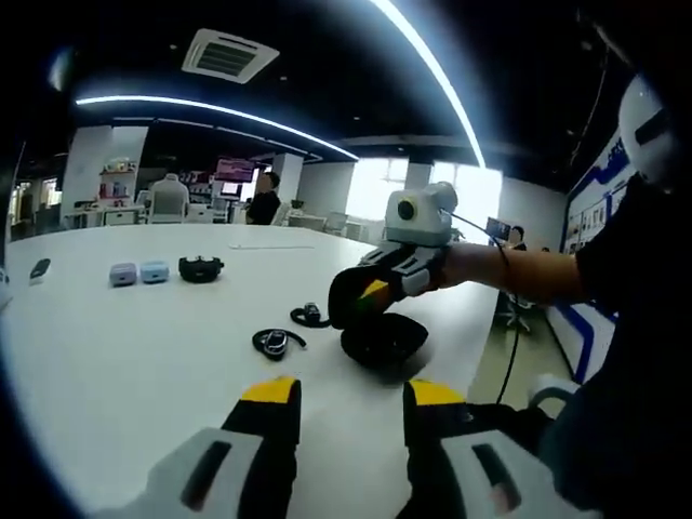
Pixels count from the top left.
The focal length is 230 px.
Input: Is the black earbud case at <384, 337> more remote from the camera than the spot at pixel <376, 193>?
Output: No
Input: If I'm looking through this camera, how far away is the spot at pixel <433, 176>? A rough figure will do.
Output: 4544 mm.
Input: How far from the camera would you say the spot at pixel <439, 202> is? A rough figure will do.
Output: It's roughly 239 mm from the lens.
Input: What's the range from the camera to the spot at pixel <323, 181>? A rough figure will do.
Output: The camera is 6163 mm from the spot at pixel <323, 181>.
Input: Depth estimate for the spot at pixel <490, 256>, please. A rough figure will do.
Output: Roughly 285 mm from the viewpoint.
Input: How far from the camera would you say the spot at pixel <436, 268> is? A rough figure will do.
Output: The spot at pixel <436, 268> sits about 238 mm away.
